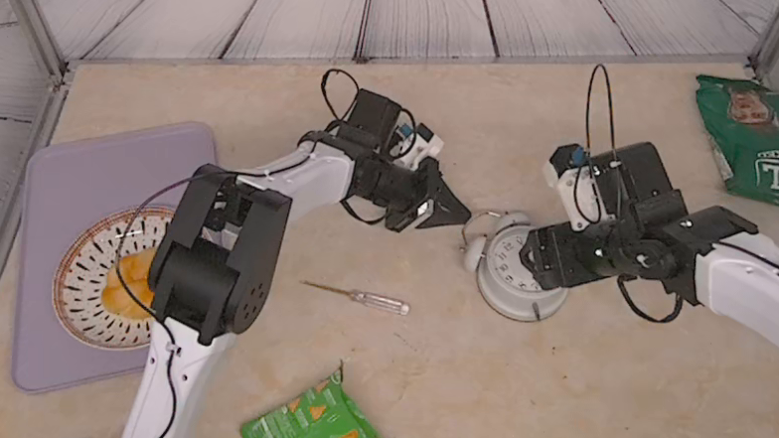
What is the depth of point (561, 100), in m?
1.18
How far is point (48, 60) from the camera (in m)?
1.25
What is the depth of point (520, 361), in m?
0.91
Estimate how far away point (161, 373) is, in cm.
64.3
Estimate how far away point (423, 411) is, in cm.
87.3
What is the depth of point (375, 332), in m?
0.93
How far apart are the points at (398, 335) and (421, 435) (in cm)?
12.2
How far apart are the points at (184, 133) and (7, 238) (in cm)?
28.1
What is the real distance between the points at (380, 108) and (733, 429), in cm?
54.7
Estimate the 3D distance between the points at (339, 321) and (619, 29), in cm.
66.6
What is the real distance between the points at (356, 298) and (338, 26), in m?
0.46
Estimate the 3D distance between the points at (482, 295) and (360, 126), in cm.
27.1
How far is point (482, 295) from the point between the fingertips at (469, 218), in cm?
10.3
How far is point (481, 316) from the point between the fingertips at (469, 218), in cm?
12.9
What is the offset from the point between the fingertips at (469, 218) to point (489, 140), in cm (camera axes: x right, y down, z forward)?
4.6, -10.0, 12.0
